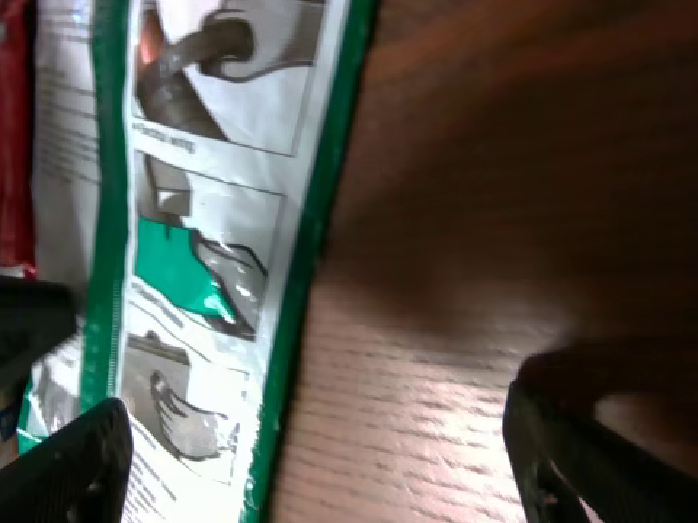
sideways and up-down TCP shift to the package at pixel (226, 74) (mm; count right and up as positive): [-20, +64]
fingers to the package at pixel (226, 74) forward along the gripper's pointing direction (mm): 50
